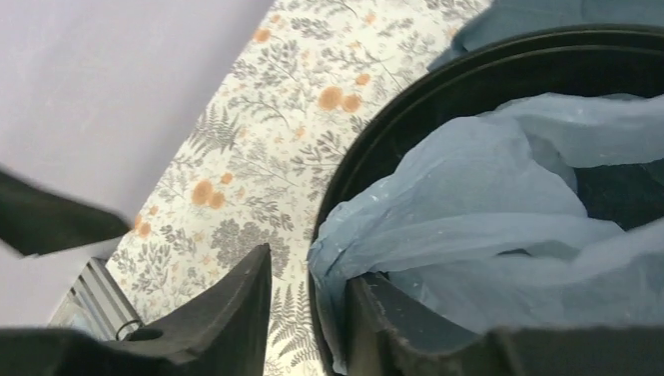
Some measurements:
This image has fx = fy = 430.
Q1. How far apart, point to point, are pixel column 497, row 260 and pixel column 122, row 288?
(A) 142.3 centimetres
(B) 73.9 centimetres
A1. (B)

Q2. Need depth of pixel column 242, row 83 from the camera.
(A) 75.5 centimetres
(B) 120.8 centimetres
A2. (A)

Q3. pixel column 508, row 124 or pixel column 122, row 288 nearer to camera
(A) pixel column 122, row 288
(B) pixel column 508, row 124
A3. (B)

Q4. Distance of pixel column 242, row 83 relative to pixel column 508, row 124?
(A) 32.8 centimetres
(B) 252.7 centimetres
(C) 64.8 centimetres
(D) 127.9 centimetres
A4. (C)

